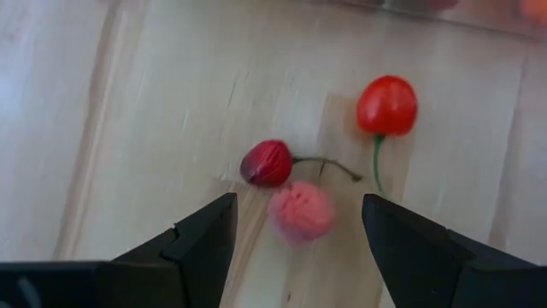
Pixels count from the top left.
If the end effector travels 4 centimetres straight along where it's pointed, does it stop short of the stem at (355, 178)? Write 1 for yes and 0 for no.
0
How far does the stem at (355, 178) sit to either side of the jaws, in cm?
right: 2.6
